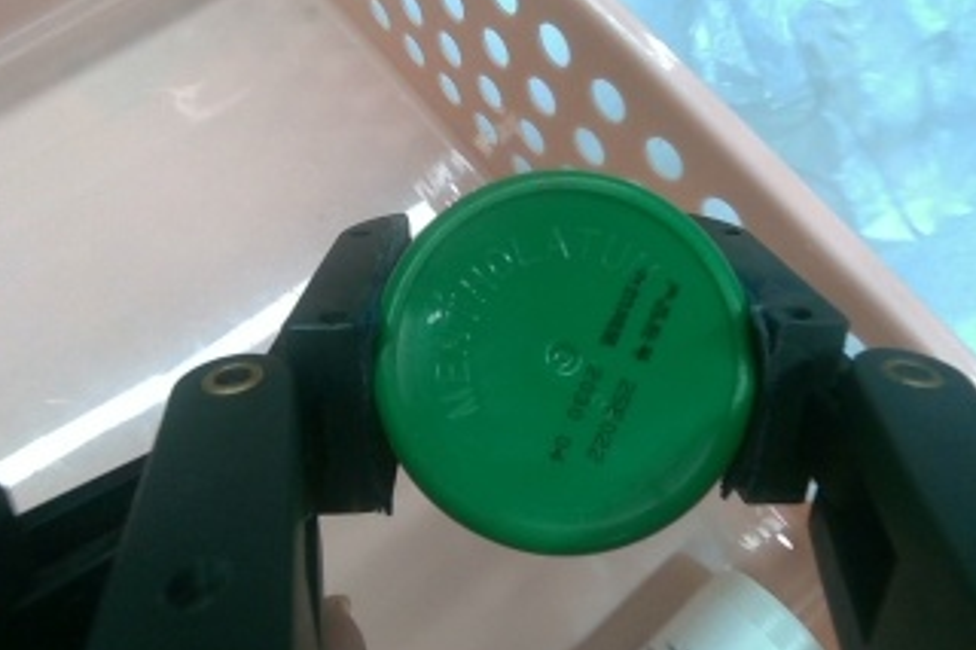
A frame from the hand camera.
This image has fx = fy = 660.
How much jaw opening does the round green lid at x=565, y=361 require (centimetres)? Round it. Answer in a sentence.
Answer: The round green lid at x=565, y=361 is roughly 4 cm across.
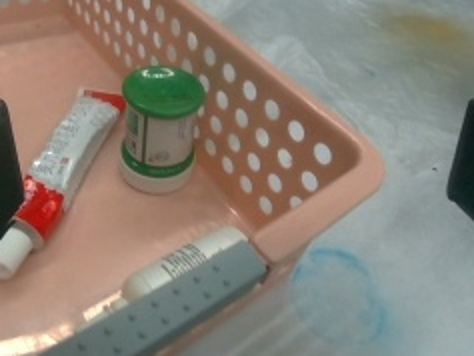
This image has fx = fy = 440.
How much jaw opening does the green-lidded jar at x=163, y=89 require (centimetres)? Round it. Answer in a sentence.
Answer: The green-lidded jar at x=163, y=89 is roughly 3 cm across.
